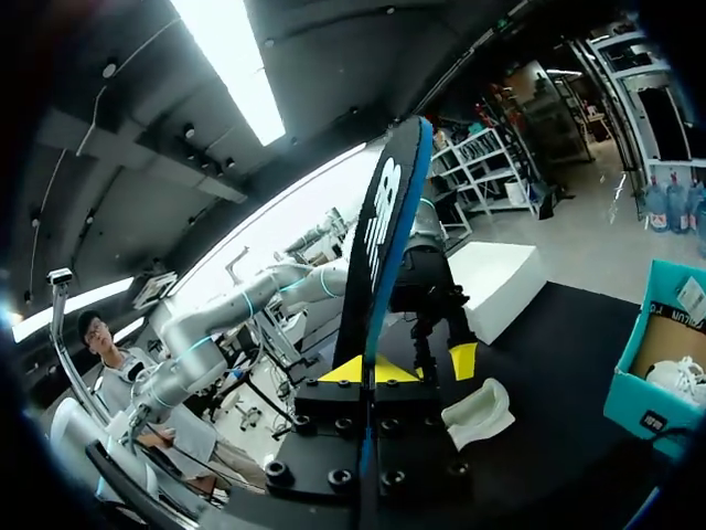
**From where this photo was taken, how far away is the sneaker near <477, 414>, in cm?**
It's roughly 37.5 cm from the lens.

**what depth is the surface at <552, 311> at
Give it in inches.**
19.7 in or so.

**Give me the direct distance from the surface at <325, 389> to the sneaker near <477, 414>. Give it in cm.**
Straight line: 45.3 cm.

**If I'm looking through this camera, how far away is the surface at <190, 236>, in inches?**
The camera is 163.6 in from the surface at <190, 236>.

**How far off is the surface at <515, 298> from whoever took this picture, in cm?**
That's 57.0 cm.

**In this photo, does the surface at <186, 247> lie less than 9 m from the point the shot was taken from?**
yes

